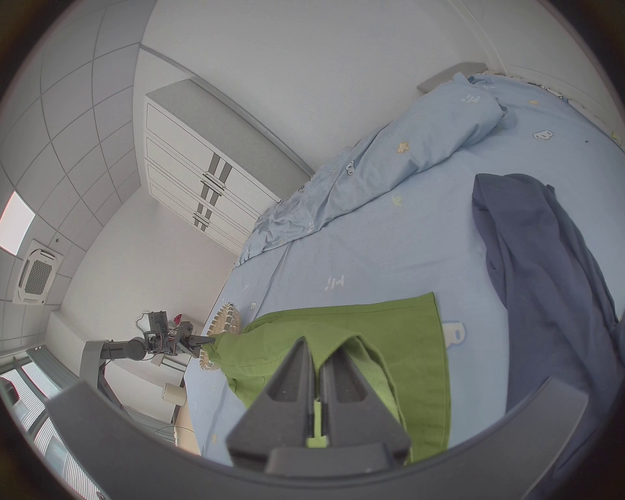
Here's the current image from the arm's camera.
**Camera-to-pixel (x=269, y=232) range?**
Its depth is about 2.8 feet.

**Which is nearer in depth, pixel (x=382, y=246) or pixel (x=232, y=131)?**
Pixel (x=382, y=246) is the nearer one.

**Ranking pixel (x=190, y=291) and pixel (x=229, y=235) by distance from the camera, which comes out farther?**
That's pixel (x=190, y=291).

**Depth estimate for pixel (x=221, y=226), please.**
It's roughly 6.3 feet from the lens.

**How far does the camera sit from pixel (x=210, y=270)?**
I'd say 10.0 feet.

